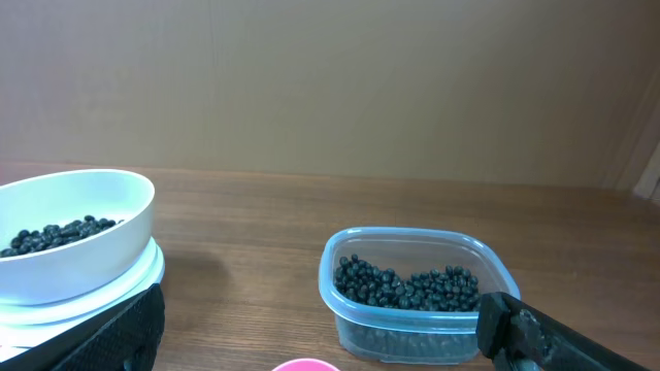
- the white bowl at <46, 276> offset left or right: 21.5 cm to the left.
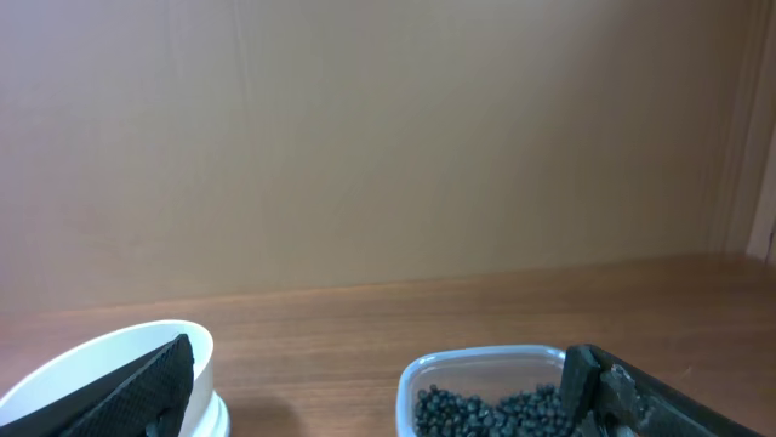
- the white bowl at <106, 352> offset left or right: 28.9 cm to the left.
